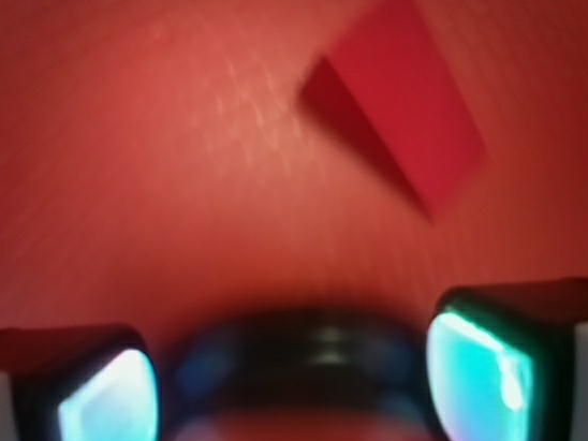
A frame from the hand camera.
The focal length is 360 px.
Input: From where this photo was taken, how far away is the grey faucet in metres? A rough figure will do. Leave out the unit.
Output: not in view
